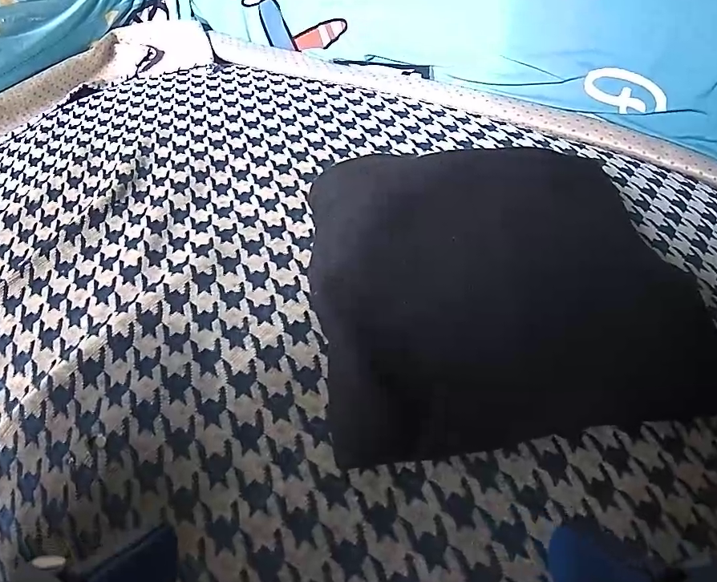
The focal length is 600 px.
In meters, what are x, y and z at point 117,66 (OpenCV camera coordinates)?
(-0.280, -0.272, 0.631)

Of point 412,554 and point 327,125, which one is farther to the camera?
point 327,125

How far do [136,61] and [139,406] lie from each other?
1.694 ft

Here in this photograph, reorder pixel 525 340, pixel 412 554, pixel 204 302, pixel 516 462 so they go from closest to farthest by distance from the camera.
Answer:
pixel 412 554 → pixel 516 462 → pixel 525 340 → pixel 204 302

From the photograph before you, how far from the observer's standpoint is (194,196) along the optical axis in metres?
0.42

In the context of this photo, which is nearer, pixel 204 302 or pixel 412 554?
pixel 412 554

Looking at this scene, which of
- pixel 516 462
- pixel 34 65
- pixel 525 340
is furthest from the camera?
pixel 34 65

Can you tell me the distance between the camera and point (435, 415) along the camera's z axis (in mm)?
251

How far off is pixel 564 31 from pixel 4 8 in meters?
0.55

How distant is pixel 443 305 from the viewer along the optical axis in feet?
0.95

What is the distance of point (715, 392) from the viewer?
249mm

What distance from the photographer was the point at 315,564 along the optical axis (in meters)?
0.21

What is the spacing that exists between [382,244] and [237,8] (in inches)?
19.11

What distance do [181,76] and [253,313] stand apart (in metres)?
0.40

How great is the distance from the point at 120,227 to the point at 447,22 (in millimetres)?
359

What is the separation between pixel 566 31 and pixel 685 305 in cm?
31.6

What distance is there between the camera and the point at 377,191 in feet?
1.12

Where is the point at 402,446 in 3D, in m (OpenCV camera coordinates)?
(0.018, 0.064, 0.243)

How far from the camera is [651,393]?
0.821 feet

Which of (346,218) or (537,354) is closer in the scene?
(537,354)

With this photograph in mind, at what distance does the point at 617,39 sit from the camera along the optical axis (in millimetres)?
456

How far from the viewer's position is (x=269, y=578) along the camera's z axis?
20.1 cm

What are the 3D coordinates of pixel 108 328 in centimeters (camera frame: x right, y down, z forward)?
(-13.5, 1.7, 30.3)
